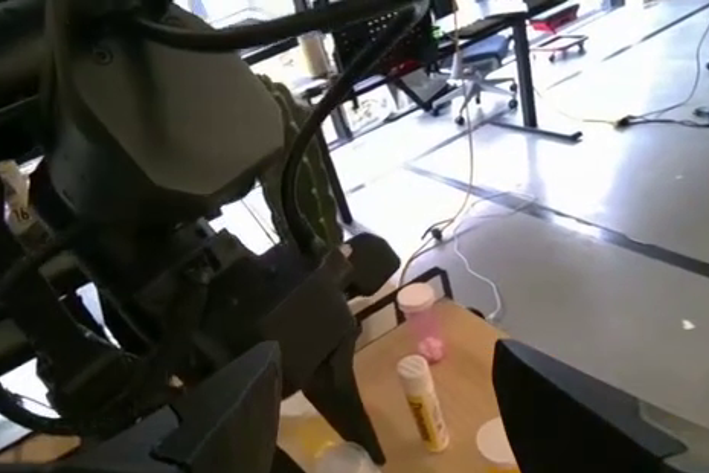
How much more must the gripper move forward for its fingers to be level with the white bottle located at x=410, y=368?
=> Around 15.3 centimetres
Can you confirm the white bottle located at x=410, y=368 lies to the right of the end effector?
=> Yes
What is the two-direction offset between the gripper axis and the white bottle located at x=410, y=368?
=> Right 2.5 centimetres, then down 9.6 centimetres
